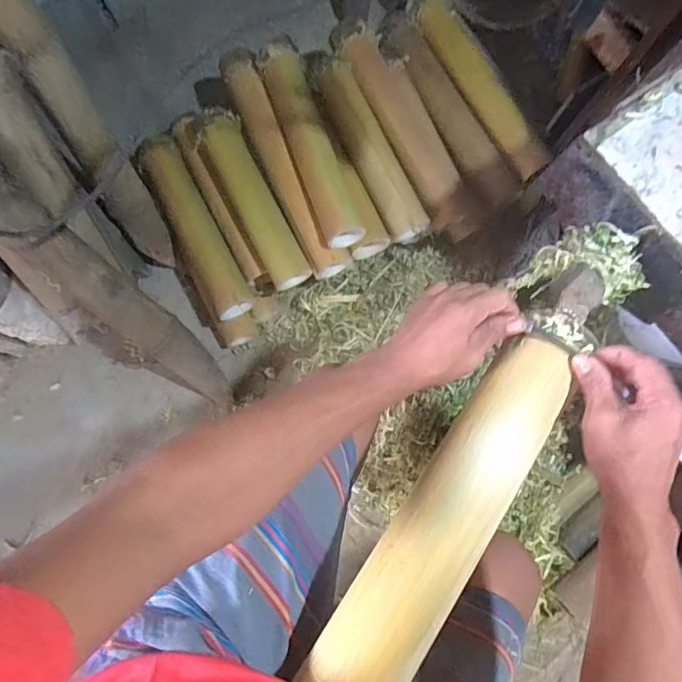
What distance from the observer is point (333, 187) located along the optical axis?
2.574 feet

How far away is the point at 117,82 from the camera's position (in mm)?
1065

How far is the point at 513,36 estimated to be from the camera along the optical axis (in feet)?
3.173

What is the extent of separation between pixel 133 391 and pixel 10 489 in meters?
0.271

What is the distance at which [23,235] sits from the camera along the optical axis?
0.592 metres

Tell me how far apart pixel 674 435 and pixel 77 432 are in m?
0.894

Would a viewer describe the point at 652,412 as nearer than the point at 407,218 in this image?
Yes

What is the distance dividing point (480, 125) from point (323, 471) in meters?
0.744

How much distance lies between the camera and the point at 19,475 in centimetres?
85.2

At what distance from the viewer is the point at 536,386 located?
0.433m

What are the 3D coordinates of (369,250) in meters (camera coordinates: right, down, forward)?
(0.051, -0.160, 0.833)

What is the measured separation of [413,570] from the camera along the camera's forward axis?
386mm

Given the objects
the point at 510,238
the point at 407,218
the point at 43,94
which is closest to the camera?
the point at 43,94

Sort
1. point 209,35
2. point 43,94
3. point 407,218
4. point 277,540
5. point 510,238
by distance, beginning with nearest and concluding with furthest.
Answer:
point 277,540 < point 43,94 < point 407,218 < point 510,238 < point 209,35

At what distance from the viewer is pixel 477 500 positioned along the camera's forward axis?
0.406 meters

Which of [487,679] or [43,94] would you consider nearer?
[487,679]

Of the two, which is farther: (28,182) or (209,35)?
(209,35)

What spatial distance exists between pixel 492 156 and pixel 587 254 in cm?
45.7

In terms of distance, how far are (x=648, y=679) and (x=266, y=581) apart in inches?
11.69

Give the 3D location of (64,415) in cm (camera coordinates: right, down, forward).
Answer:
(-50.4, 13.5, 86.2)

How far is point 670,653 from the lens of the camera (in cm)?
30.6

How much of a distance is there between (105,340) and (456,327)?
714mm

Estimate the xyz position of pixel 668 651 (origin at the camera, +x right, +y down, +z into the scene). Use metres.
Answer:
(0.212, 0.202, 0.307)
